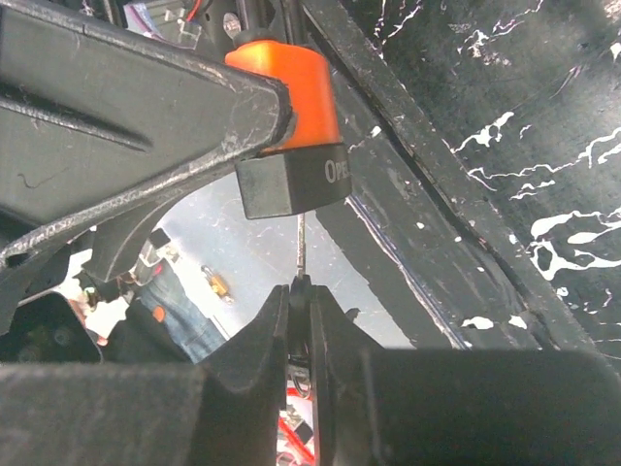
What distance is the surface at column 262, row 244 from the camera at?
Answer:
19.5 in.
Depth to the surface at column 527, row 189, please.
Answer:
9.6 in.
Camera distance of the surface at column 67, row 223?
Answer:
4.1 in.
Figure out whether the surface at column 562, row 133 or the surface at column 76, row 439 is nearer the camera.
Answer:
The surface at column 76, row 439.
